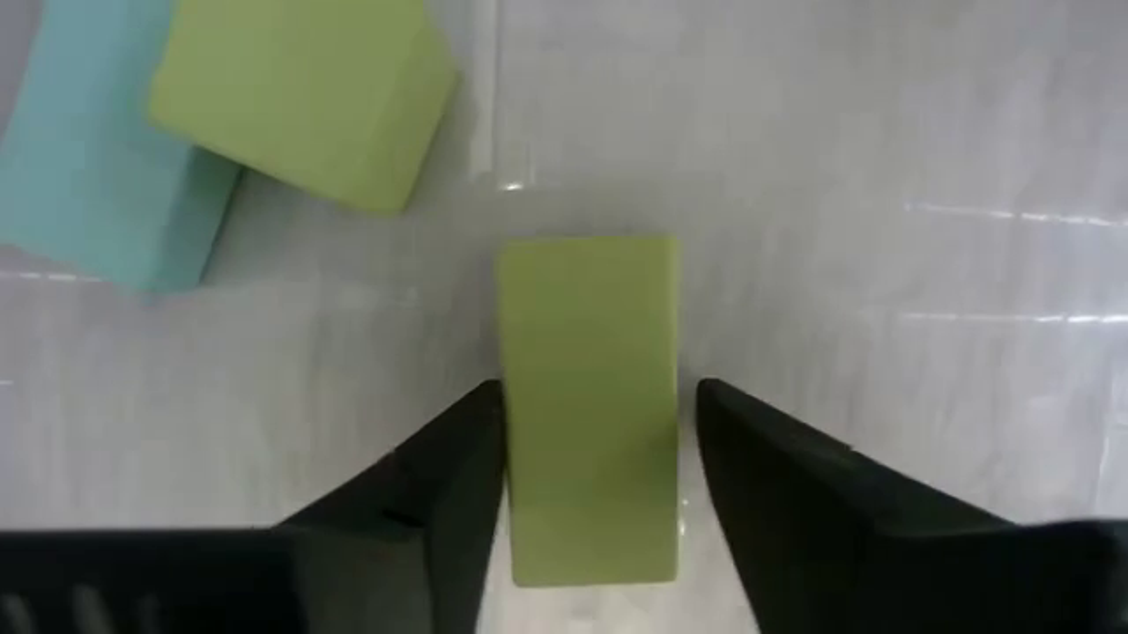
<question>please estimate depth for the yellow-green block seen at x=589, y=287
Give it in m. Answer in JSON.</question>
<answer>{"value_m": 0.092}</answer>
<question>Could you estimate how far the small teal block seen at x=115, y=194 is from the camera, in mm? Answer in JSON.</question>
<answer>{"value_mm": 94}</answer>
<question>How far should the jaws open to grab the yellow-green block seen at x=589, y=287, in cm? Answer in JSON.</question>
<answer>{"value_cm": 2.7}</answer>
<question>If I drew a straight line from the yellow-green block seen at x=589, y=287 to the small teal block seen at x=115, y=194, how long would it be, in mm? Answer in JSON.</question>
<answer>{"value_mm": 80}</answer>
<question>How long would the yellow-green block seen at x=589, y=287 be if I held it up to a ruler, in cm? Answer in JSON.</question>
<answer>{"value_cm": 5.9}</answer>
